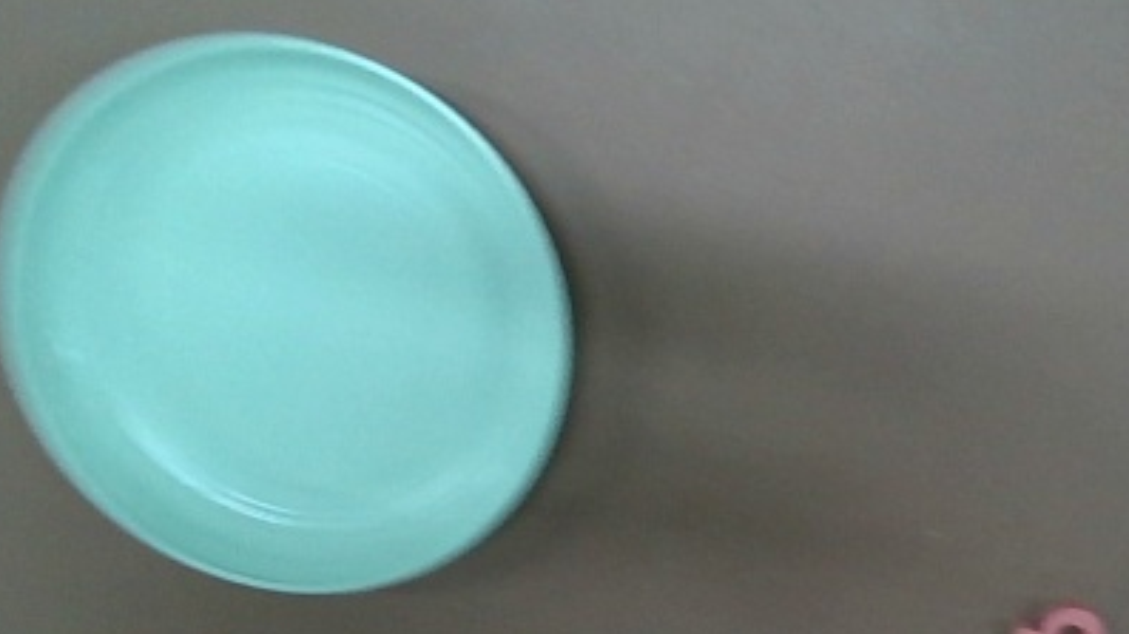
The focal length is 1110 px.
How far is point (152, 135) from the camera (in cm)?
37.8
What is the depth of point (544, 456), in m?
0.39
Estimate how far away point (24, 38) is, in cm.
37.8
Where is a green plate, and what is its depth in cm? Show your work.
Location: (277, 288)
Edge pixels: (281, 38), (281, 589)
Span in pixels = 589 - 38 = 551 px
Physical span ≈ 19.6 cm
Distance = focal length × physical span / span in pixels = 1110 × 19.6 / 551 = 39.5 cm
